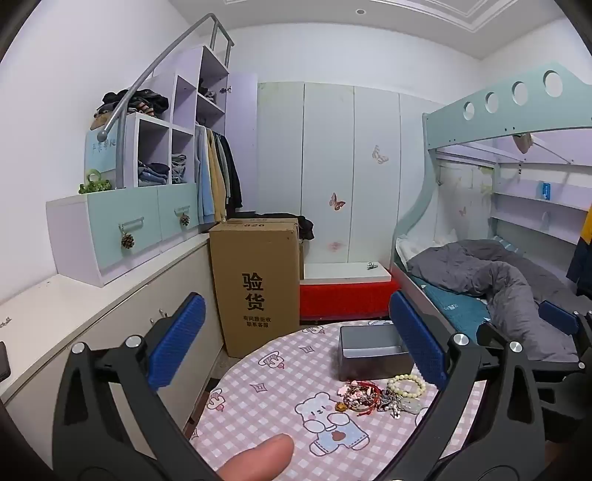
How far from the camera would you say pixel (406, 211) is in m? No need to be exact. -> 1.7 m
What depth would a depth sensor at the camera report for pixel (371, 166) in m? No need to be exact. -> 1.7 m
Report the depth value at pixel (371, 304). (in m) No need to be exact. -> 1.5 m
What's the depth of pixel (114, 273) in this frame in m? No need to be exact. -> 0.6 m
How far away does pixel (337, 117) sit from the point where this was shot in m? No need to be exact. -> 1.6 m
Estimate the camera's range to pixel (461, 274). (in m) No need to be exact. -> 1.1 m
